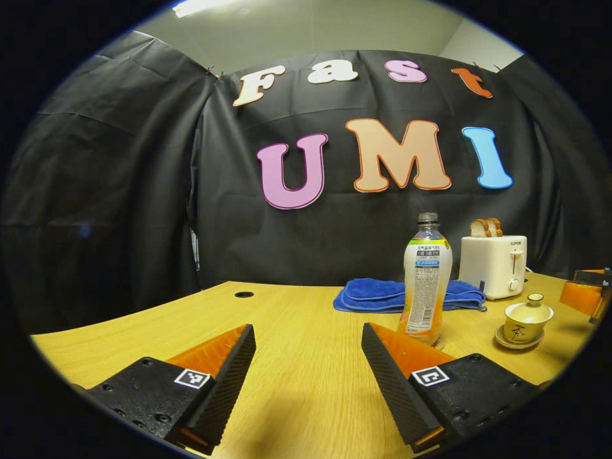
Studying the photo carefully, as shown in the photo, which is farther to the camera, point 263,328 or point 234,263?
point 234,263

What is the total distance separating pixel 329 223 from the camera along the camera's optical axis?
0.759 meters

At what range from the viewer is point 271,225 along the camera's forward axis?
81.9 cm

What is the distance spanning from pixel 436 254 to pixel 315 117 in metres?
0.806

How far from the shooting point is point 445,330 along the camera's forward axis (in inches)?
11.29

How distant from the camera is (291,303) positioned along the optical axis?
54.1 cm

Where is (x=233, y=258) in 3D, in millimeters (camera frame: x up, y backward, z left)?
(-128, -798, 289)

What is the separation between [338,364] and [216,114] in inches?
47.22

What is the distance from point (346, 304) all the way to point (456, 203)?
1.921ft

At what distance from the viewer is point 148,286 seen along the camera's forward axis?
56.6 centimetres

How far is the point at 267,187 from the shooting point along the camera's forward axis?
83.5 cm

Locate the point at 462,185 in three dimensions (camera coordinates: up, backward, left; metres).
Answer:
(0.195, -0.624, -0.594)

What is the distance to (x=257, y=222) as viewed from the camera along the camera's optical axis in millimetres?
828

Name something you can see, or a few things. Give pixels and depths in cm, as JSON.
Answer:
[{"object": "table", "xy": [295, 323], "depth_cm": 40.9}]

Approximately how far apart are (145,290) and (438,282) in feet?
2.708

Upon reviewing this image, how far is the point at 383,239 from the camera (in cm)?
71.2

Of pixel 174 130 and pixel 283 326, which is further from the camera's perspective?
pixel 174 130

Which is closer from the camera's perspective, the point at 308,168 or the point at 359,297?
the point at 359,297
